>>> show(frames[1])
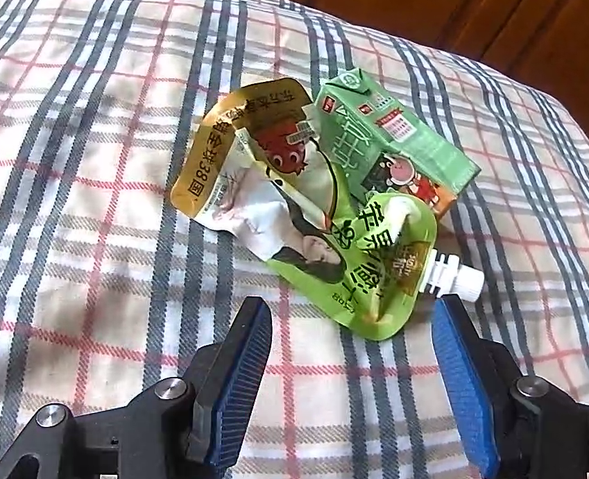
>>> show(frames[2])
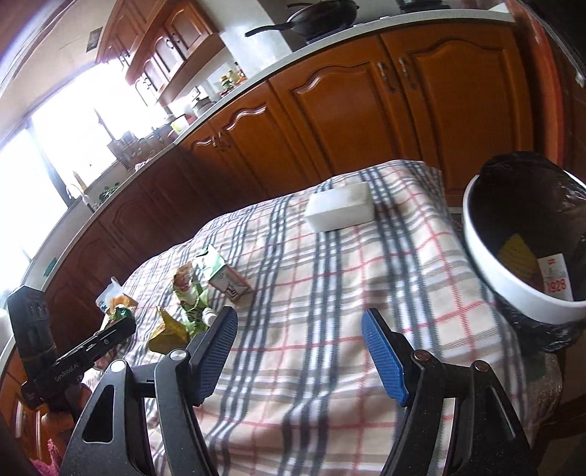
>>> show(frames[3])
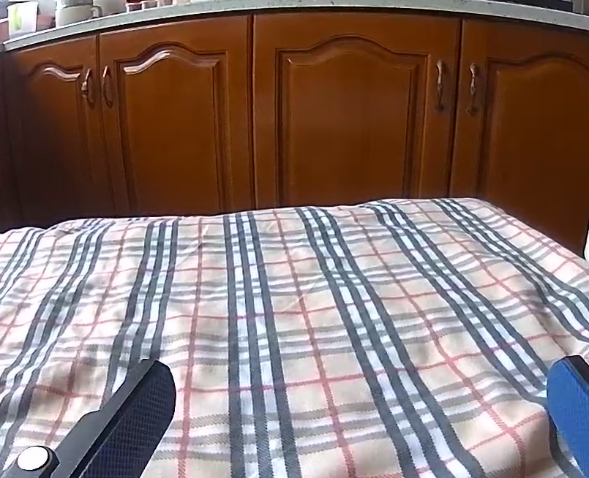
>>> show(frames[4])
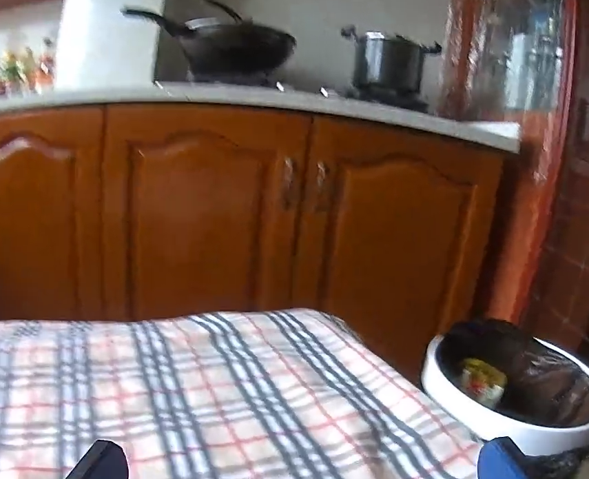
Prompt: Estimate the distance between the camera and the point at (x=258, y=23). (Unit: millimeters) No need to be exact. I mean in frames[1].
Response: 285 mm

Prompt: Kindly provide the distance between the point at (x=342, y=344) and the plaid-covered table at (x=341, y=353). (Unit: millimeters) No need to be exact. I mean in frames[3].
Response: 9 mm

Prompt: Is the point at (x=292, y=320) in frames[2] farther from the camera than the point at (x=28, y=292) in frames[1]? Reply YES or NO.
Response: YES

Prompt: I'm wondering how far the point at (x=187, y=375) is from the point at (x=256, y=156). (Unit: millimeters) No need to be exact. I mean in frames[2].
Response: 1117 mm

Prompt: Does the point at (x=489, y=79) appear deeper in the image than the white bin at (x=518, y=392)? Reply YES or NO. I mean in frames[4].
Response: YES

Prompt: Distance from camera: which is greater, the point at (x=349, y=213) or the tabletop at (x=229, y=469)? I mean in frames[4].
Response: the point at (x=349, y=213)

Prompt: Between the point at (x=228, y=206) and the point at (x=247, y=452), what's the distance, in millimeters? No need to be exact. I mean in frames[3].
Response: 963 mm

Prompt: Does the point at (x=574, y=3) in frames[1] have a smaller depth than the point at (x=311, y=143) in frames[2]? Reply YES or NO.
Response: YES

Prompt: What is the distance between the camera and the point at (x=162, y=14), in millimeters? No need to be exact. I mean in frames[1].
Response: 263 mm

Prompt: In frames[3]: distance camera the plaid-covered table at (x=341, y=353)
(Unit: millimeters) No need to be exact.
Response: 272 mm

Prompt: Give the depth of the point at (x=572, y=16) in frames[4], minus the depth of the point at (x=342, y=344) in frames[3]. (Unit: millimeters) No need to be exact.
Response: 452 mm

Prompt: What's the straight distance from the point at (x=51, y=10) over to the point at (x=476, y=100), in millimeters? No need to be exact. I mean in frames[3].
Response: 1681 mm

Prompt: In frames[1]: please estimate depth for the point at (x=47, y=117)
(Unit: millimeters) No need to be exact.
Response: 199 mm

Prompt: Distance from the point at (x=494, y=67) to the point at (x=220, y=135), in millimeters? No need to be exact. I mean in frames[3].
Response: 644 mm

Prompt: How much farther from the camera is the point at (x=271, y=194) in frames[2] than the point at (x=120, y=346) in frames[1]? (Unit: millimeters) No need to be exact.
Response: 1057 mm

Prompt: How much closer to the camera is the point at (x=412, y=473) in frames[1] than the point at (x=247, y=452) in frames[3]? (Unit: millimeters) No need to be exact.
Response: 43 mm

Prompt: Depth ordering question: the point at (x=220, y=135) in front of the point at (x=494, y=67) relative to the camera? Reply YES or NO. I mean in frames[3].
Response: NO

